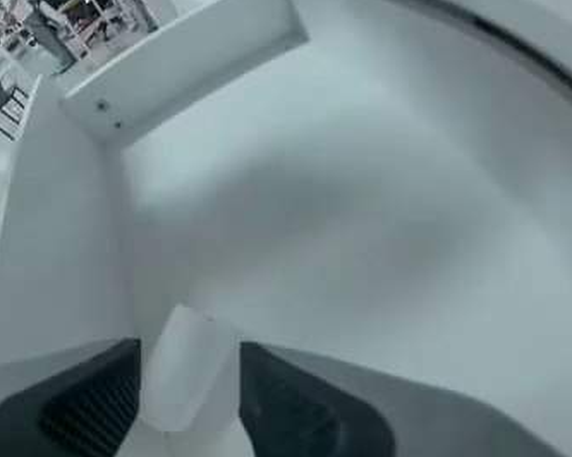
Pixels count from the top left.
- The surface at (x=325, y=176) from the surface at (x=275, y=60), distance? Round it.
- 16 cm
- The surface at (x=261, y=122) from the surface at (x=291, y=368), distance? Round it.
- 19 cm
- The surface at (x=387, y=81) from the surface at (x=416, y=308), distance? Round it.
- 18 cm
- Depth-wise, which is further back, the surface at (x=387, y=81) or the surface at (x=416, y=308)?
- the surface at (x=387, y=81)
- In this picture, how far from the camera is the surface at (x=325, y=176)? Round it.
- 19 cm
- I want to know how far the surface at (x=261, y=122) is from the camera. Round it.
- 22 cm
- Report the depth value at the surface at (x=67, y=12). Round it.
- 169 cm
